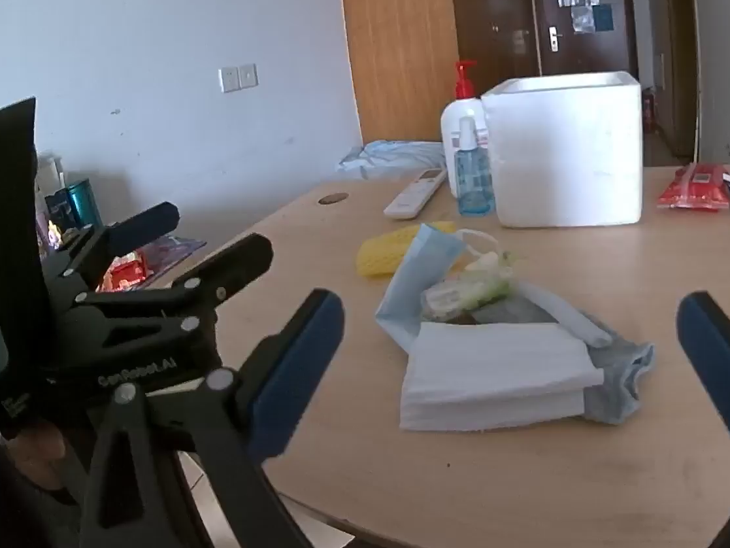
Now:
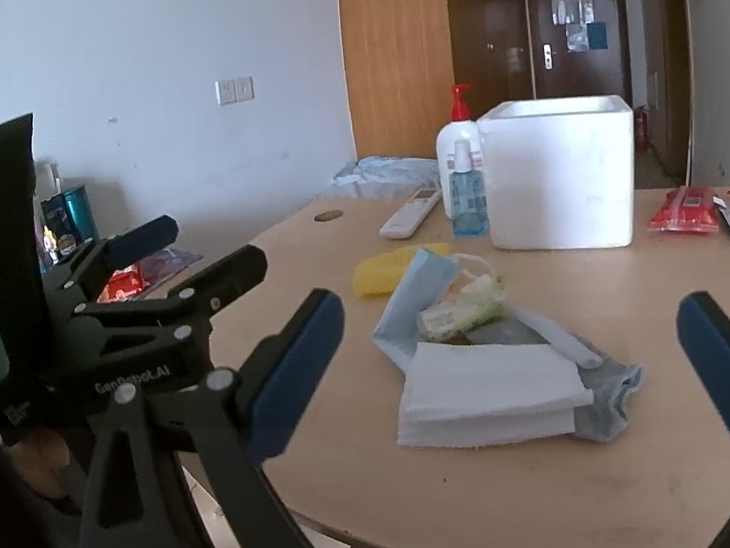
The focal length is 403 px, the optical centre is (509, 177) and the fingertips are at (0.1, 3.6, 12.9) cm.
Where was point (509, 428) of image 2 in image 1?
[516, 410]
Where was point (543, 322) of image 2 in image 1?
[551, 300]
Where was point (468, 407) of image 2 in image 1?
[473, 389]
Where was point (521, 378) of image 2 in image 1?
[528, 357]
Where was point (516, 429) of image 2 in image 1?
[523, 411]
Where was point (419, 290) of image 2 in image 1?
[423, 268]
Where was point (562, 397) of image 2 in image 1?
[571, 378]
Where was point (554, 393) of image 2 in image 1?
[563, 374]
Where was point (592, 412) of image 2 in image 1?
[602, 393]
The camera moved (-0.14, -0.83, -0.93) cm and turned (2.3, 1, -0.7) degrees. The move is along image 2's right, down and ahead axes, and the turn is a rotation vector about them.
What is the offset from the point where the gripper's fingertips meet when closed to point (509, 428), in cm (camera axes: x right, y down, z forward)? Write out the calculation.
Same point in image 1: (516, 410)
Lens distortion: too large to triangulate
Depth ≈ 20.8 cm
Right of the camera ≈ 0.0 cm
Down from the camera ≈ 15.0 cm
Offset = (right, down, depth) - fingertips = (0.0, 15.0, 20.8) - (0.1, 3.6, 12.9) = (-0.1, 11.4, 7.9) cm
Between the fingers? no
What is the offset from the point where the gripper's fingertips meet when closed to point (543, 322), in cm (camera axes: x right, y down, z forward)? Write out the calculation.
Same point in image 1: (551, 300)
Lens distortion: small
Without the rotation = (551, 300) rotated by (-2.3, -1, 0.7) degrees = (543, 318)
Parallax in y = 318 - 322 = -4 px, too small to triangulate
Depth ≈ 31.3 cm
Right of the camera ≈ 2.8 cm
Down from the camera ≈ 11.8 cm
Offset = (right, down, depth) - fingertips = (2.8, 11.8, 31.3) - (0.1, 3.6, 12.9) = (2.7, 8.2, 18.4) cm
Between the fingers? no
